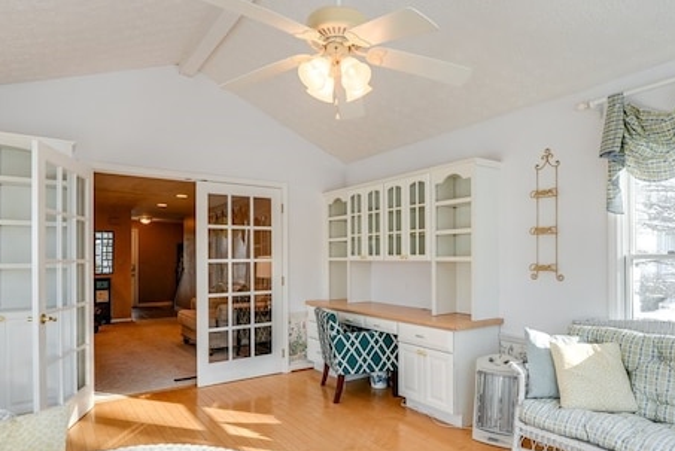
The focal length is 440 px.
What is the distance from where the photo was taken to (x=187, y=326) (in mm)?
6498

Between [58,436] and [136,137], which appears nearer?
[58,436]

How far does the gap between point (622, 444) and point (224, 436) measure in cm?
252

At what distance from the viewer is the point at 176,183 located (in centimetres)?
604

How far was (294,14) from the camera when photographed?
129 inches

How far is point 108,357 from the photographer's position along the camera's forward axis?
5.75m

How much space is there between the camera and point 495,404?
2.88 m

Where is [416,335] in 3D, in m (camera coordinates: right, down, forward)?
(0.67, 0.94, 3.59)

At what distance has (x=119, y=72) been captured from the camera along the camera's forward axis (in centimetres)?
424

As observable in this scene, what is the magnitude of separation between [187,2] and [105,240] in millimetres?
7867

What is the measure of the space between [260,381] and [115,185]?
3.40 meters

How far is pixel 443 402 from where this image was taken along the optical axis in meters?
3.27

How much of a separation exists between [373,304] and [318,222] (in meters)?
1.21

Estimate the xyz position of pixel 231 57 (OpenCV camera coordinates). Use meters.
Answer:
(-0.94, -1.50, 4.12)

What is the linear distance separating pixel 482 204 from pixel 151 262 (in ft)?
33.0

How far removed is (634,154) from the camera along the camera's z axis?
8.91 feet

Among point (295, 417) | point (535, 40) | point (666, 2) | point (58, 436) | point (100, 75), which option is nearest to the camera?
point (58, 436)

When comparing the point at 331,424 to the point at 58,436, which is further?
the point at 331,424

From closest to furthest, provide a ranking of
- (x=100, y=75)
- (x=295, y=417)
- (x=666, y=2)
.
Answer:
(x=666, y=2)
(x=295, y=417)
(x=100, y=75)

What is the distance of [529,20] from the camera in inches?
106

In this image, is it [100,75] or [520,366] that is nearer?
[520,366]

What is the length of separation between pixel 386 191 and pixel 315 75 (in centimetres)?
262

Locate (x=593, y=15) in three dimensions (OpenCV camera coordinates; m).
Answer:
(1.46, -1.18, 2.52)
